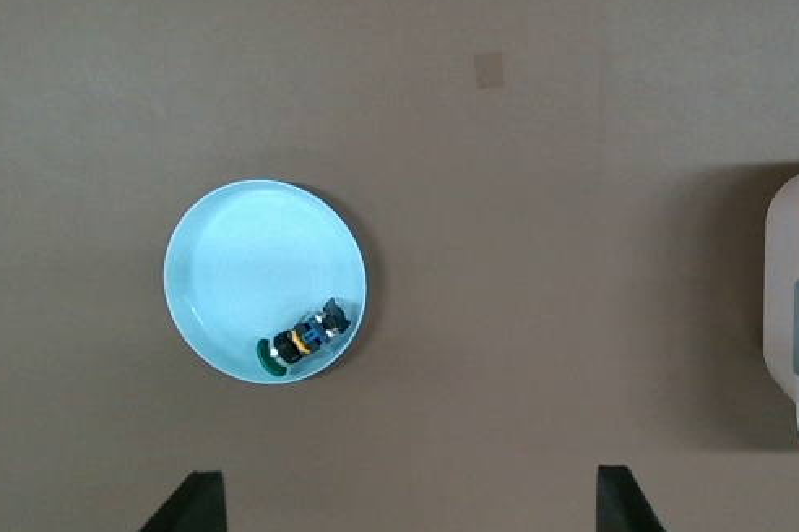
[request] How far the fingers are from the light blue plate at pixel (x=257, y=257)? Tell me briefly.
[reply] The light blue plate is 17.3 inches away.
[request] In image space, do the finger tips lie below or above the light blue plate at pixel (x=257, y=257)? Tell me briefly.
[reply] The finger tips appear below the light blue plate at pixel (x=257, y=257) in the image.
